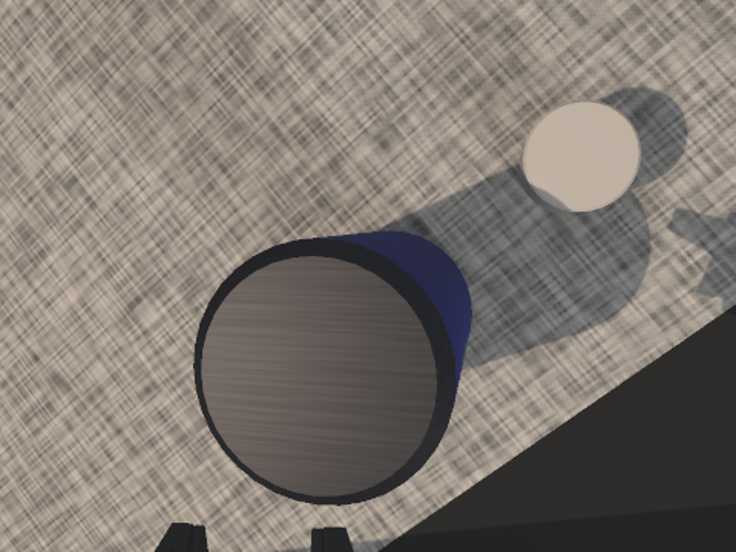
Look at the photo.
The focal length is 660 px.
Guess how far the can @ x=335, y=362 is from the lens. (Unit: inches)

6.1 inches

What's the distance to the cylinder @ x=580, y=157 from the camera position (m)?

0.217 metres

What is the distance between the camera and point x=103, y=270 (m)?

0.300 metres

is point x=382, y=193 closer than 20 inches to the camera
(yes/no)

yes

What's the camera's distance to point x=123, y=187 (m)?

0.294 metres

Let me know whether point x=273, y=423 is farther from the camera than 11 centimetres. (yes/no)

yes

